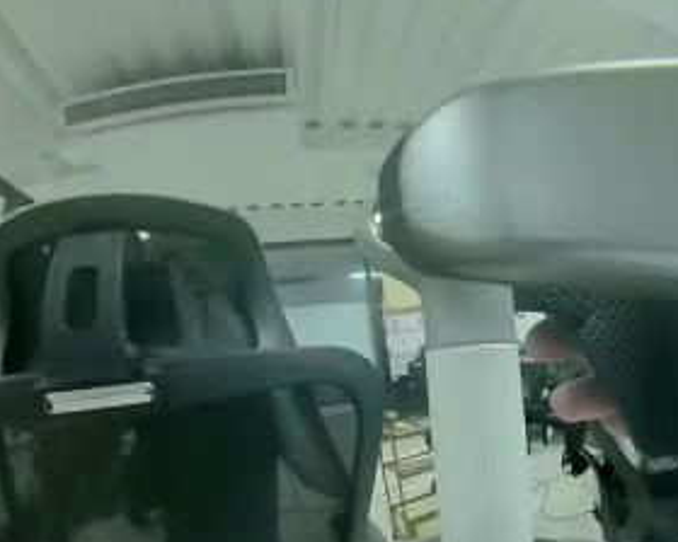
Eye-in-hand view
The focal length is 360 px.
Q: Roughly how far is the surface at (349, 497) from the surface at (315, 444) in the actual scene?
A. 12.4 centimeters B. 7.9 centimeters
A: B. 7.9 centimeters
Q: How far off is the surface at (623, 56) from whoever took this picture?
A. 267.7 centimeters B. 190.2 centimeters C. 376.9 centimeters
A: B. 190.2 centimeters
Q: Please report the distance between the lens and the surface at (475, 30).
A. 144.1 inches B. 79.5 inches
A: B. 79.5 inches
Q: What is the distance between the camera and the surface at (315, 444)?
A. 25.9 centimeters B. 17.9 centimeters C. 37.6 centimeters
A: C. 37.6 centimeters
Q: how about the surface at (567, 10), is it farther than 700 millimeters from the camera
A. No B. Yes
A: B. Yes
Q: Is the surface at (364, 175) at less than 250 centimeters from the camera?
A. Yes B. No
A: B. No
